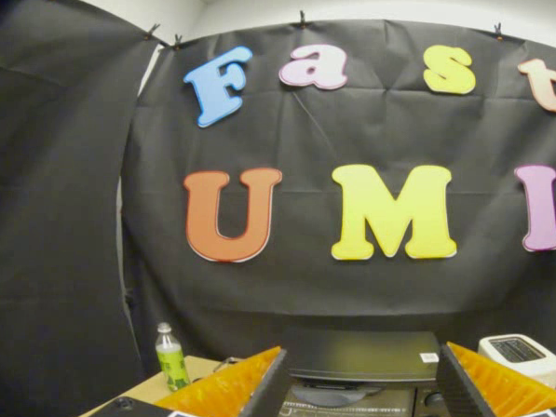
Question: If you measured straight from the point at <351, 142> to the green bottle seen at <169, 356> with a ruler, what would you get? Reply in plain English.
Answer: About 79.4 centimetres, straight-line.

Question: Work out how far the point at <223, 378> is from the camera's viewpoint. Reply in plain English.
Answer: 11.0 centimetres, roughly.

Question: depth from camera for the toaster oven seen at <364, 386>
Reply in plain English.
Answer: Depth: 34.4 centimetres.

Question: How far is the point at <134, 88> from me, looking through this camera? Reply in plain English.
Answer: Its depth is about 98.4 centimetres.

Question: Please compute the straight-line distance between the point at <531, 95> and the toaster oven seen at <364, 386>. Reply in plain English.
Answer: Estimated: 114.6 centimetres.

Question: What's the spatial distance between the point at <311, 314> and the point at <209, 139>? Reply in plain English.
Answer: Just about 69.4 centimetres.

